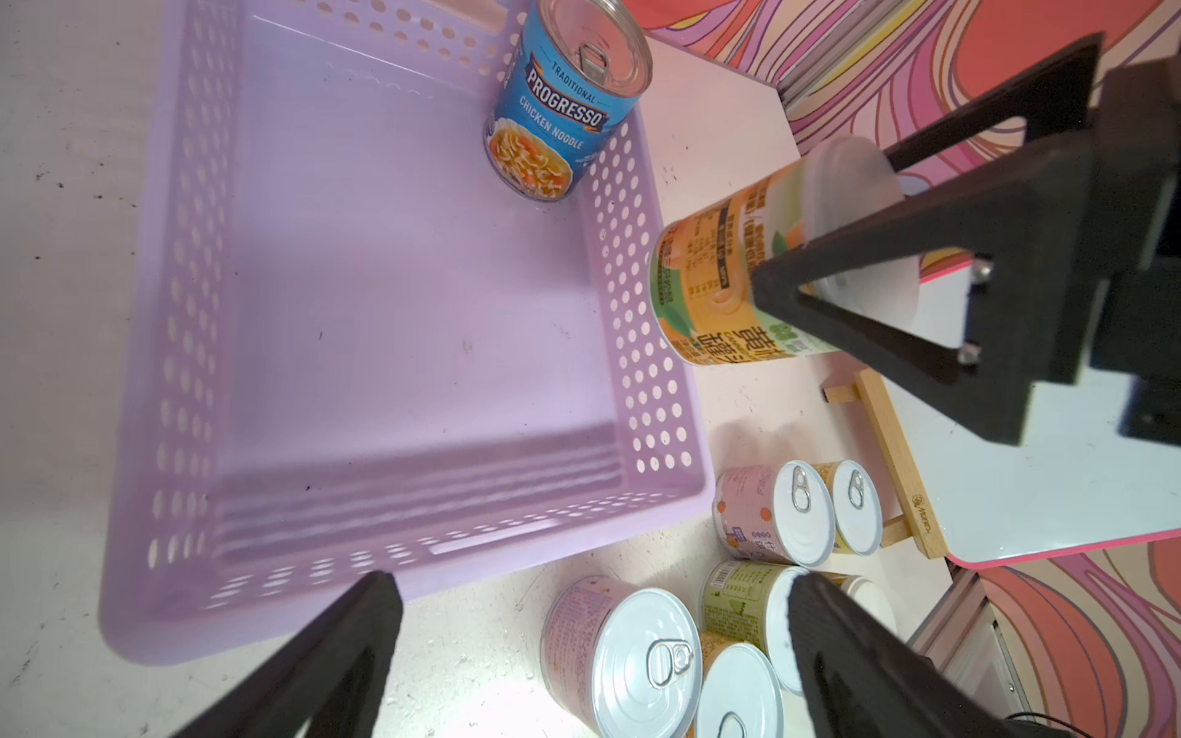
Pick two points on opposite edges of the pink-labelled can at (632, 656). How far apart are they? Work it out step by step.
True size ~ 9.3 cm
Edge pixels: (540, 656), (700, 656)
Size in pixels = 700 - 540 = 160 px
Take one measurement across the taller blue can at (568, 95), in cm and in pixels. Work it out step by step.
True size ~ 8.2 cm
Edge pixels: (507, 72), (624, 117)
Size in pixels = sqrt((624 - 507)**2 + (117 - 72)**2) = 125 px
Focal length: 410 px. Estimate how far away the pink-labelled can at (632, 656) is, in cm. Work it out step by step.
Distance = focal length * true size / size in pixels = 410 * 9.3 / 160 = 23.8 cm
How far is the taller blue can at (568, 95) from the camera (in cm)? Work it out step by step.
Distance = focal length * true size / size in pixels = 410 * 8.2 / 125 = 26.9 cm
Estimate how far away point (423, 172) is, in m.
0.291
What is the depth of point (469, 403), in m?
0.267
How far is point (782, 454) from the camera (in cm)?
41.7
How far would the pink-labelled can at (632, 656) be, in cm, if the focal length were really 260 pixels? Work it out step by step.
Distance = focal length * true size / size in pixels = 260 * 9.3 / 160 = 15.1 cm
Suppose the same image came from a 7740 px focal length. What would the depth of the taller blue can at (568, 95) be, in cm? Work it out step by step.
Distance = focal length * true size / size in pixels = 7740 * 8.2 / 125 = 507.7 cm
